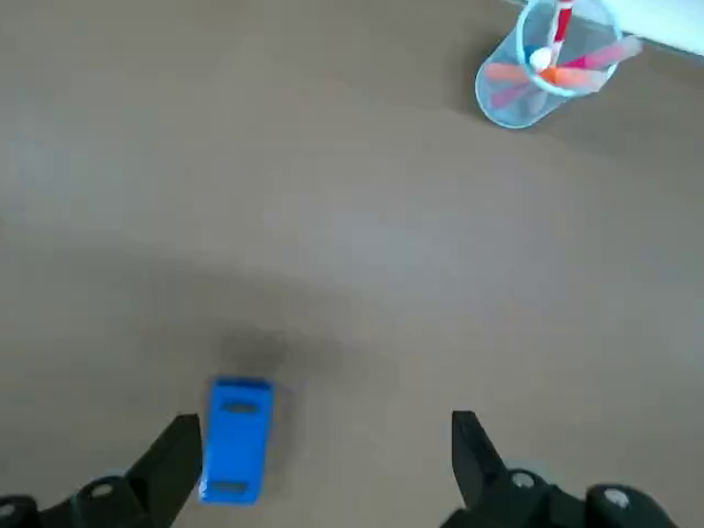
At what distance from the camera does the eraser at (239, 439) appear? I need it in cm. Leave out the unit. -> 38.4
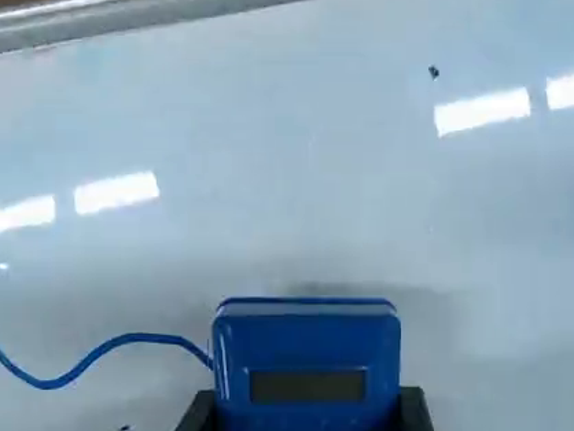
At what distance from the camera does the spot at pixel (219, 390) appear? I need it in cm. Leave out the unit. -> 14.2
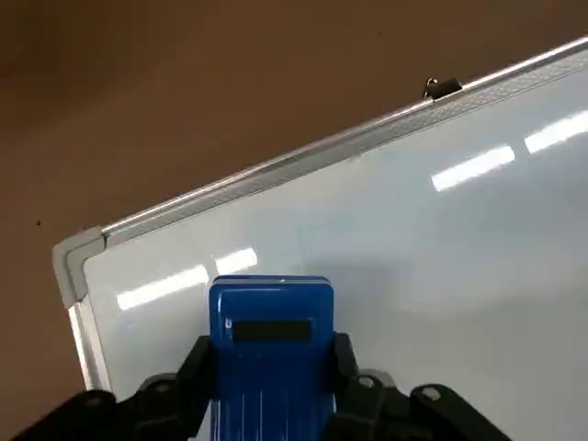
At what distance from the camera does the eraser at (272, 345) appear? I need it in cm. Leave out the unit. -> 13.8
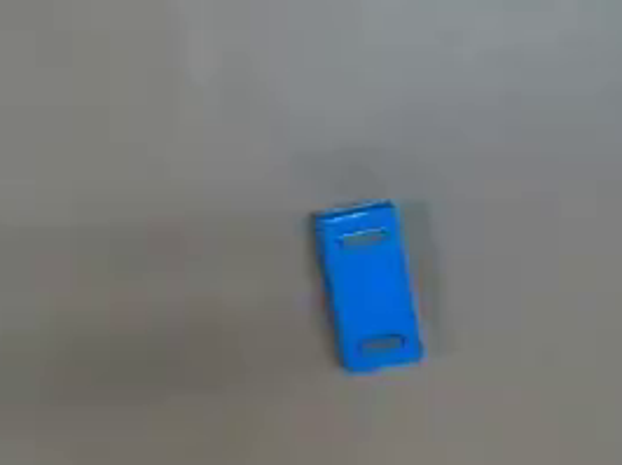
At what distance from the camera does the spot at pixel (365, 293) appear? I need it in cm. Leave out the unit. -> 60.2
